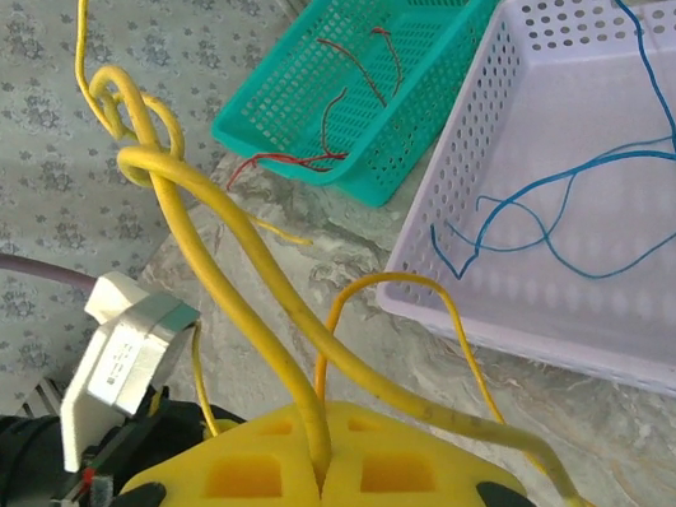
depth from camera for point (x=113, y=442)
Around 0.210 m.

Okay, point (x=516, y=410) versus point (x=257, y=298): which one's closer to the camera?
Point (x=516, y=410) is nearer the lens.

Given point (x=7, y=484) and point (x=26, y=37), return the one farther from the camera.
Point (x=26, y=37), it's more distant.

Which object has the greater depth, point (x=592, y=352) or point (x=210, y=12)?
Probably point (x=210, y=12).

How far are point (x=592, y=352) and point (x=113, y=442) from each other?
Just about 0.250 m.

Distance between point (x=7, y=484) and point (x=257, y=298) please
Estimated: 0.367 m.

